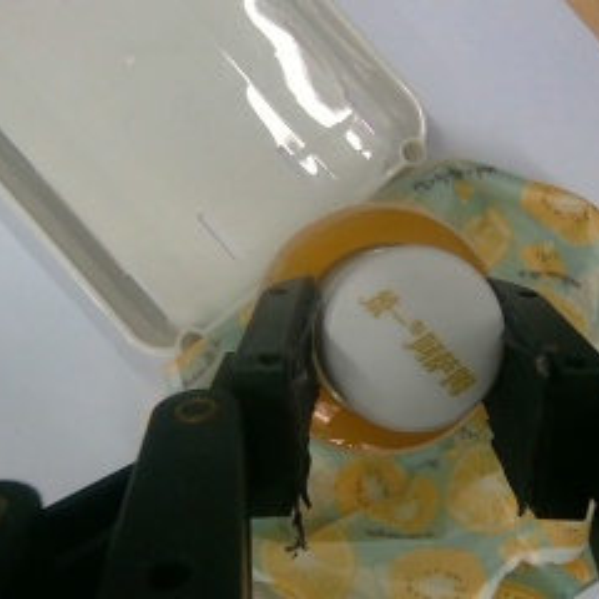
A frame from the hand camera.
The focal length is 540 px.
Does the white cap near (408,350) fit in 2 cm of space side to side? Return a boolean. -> False
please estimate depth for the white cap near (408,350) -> 9.3 cm
